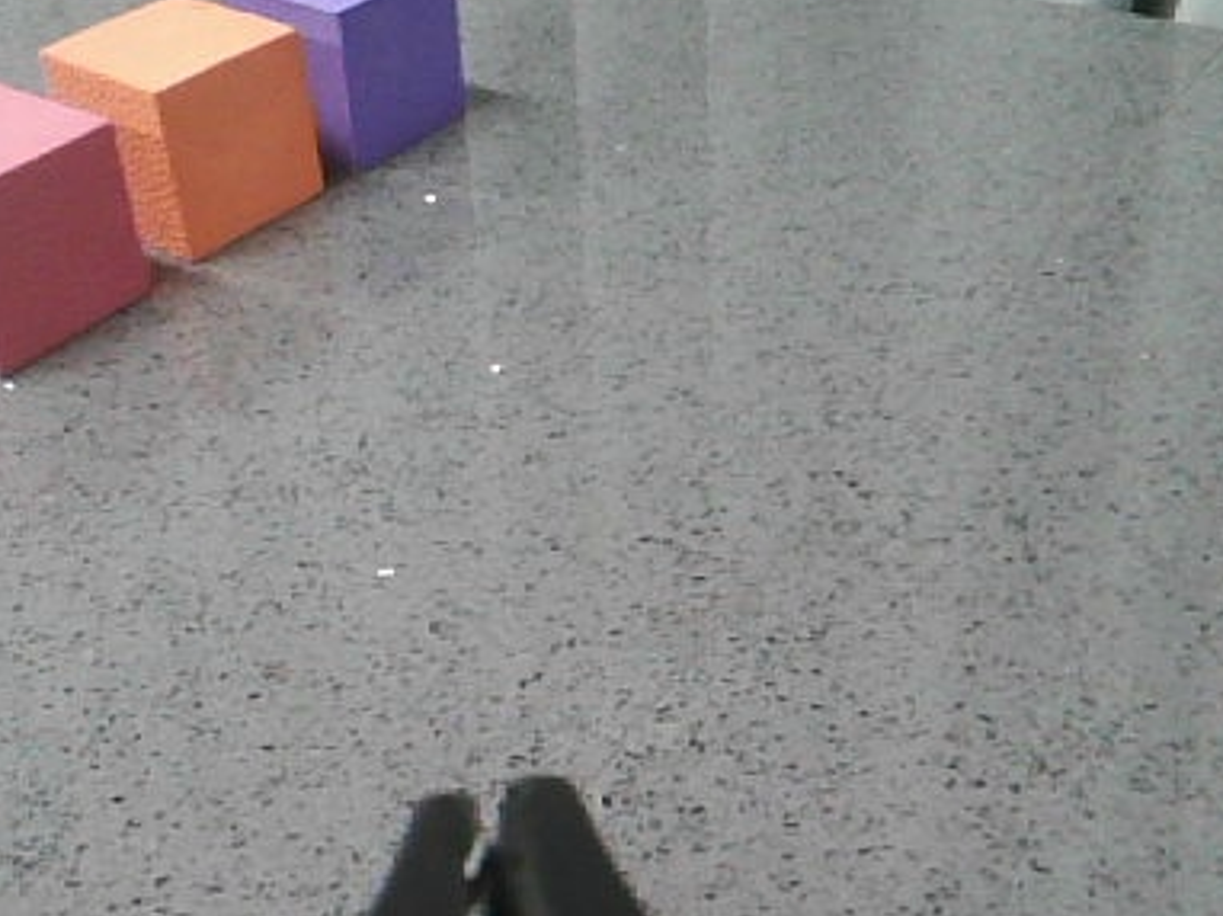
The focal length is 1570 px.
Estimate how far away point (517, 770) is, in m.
0.333
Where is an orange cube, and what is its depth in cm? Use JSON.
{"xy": [196, 81], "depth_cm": 49.1}
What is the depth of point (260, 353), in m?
0.471
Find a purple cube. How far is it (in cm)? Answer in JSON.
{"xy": [366, 1], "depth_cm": 53.4}
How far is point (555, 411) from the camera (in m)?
0.437
